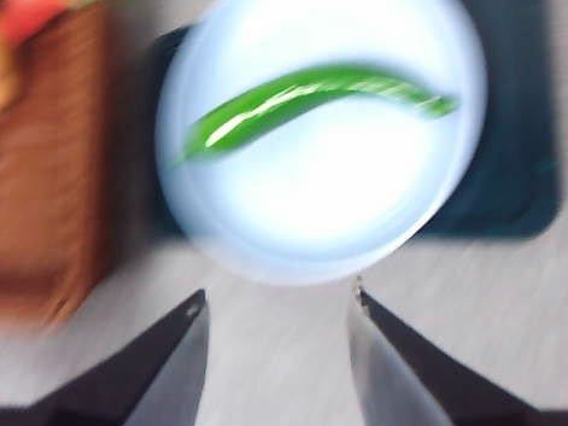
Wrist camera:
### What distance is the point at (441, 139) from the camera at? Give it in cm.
29.9 cm

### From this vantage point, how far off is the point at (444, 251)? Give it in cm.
30.7 cm

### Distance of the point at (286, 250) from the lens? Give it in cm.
33.1 cm

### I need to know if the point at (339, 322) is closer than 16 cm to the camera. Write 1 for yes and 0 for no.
0

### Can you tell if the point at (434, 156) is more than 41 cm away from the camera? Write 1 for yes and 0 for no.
0

